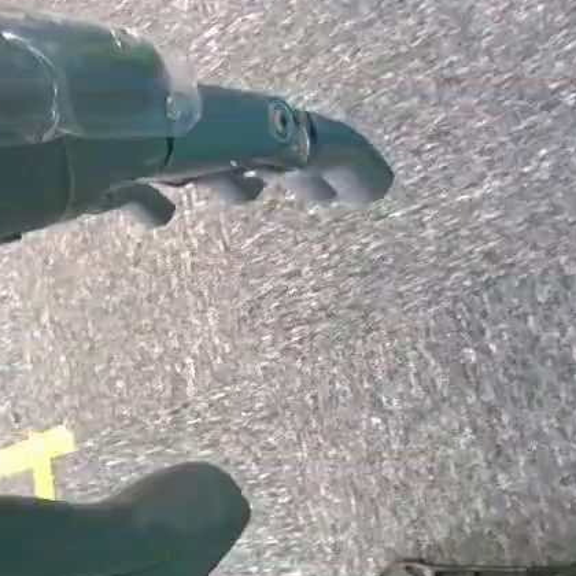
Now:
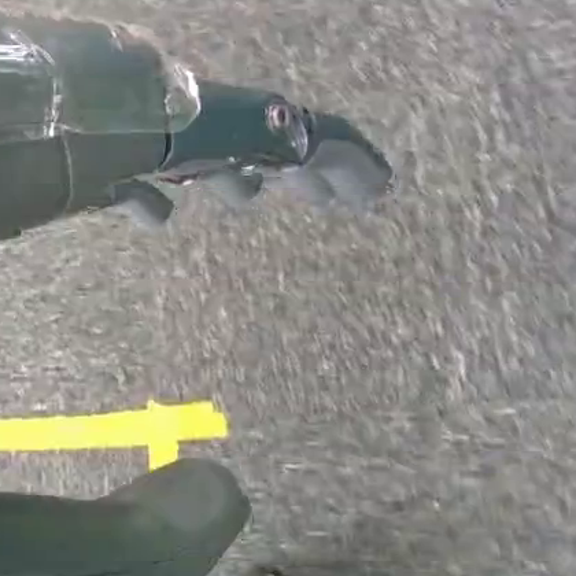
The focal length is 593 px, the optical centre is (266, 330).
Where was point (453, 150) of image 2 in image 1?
[517, 83]
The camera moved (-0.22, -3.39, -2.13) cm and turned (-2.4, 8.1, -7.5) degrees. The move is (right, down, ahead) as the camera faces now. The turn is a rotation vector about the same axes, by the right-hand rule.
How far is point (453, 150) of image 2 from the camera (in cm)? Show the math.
Same point in image 1: (517, 83)
Lens distortion: small
Without the rotation = (517, 83) rotated by (2.4, -8.1, 7.5) degrees = (457, 96)
Disparity in y = 96 − 150 = -54 px
Pixels from centre = 96 − 330 = -234 px
Depth = (focal length × move down − pixels from centre × move ahead) / disparity = (593 × (-3.39) − (-234) × (-2.13)) / (-54) = (-2010.27 − 498.42) / (-54) = -2508.69 / (-54) = 46.5 cm
